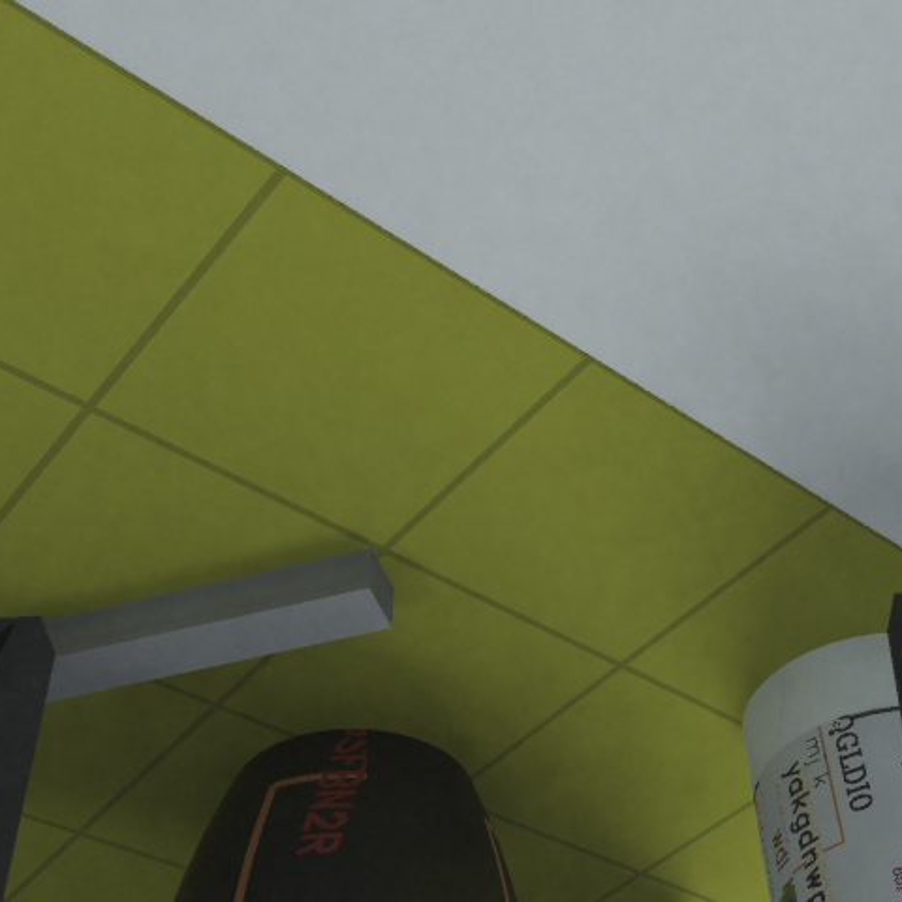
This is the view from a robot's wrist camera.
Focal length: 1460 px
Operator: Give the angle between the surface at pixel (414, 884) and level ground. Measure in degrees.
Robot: Roughly 83 degrees.
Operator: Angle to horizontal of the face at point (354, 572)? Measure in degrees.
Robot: Roughly 90 degrees.
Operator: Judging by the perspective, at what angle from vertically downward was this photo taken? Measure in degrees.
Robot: Roughly 44 degrees.
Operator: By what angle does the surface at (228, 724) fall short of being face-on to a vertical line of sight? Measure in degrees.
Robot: Roughly 0 degrees.
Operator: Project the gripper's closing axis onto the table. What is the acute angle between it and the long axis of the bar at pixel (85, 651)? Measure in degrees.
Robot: Roughly 13 degrees.
